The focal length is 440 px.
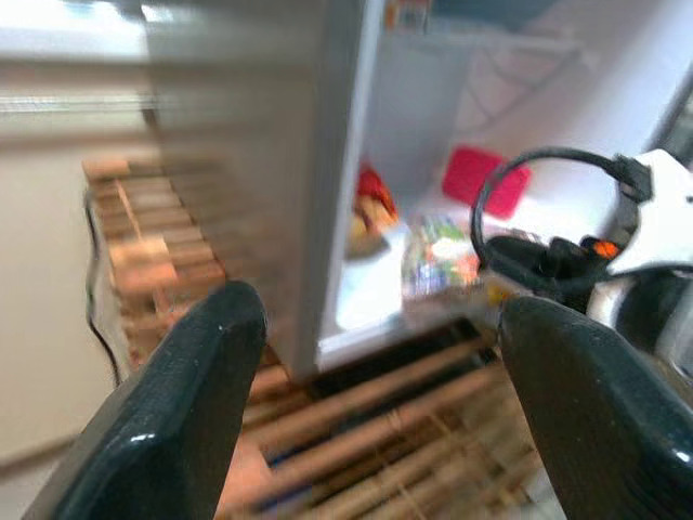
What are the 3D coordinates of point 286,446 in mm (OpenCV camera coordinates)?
(-43, 123, 286)

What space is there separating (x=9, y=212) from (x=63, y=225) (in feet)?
0.194

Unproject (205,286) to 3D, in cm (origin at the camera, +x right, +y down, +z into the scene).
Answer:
(-13.4, 2.5, 39.9)

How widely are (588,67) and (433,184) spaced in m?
0.202

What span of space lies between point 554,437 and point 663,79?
0.457m

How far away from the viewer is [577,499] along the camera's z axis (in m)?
0.072

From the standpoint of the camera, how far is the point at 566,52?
1.525ft

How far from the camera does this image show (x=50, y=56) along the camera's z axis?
0.467 metres

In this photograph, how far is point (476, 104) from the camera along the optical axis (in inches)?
21.49

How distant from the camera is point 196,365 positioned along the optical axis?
0.214ft

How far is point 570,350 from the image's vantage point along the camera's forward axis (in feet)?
0.240

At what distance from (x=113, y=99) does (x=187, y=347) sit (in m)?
0.566

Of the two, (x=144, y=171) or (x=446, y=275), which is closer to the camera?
(x=446, y=275)

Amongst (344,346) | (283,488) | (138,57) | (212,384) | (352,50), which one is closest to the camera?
(212,384)

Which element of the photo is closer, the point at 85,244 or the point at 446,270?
the point at 446,270

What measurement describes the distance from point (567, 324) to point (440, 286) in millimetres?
270

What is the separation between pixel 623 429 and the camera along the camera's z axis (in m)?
0.060

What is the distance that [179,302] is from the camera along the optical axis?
38.2 cm

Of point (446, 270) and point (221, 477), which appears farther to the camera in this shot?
point (446, 270)

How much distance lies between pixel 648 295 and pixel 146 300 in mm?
364

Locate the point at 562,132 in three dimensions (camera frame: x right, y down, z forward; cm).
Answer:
(23.8, -14.4, 49.1)

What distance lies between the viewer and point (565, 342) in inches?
2.95

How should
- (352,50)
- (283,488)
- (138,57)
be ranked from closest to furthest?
(352,50), (283,488), (138,57)
